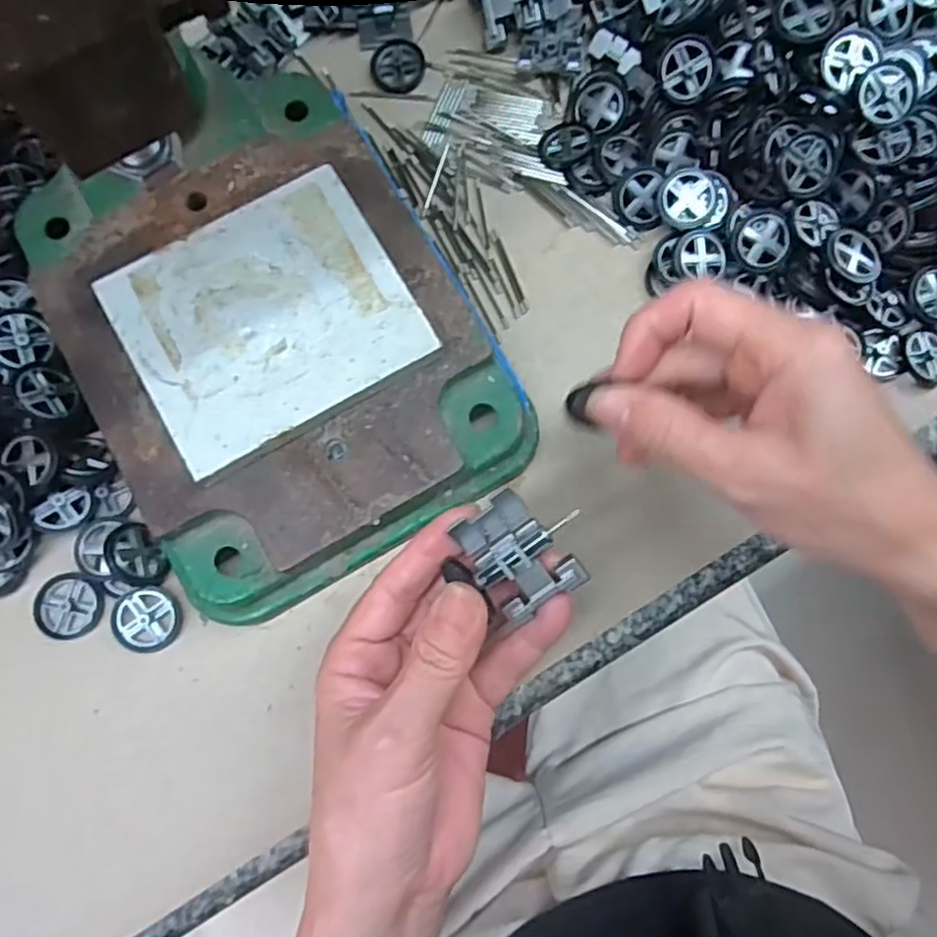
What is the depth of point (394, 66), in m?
0.341
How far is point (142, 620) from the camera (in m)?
0.283
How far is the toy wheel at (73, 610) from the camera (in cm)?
28.9
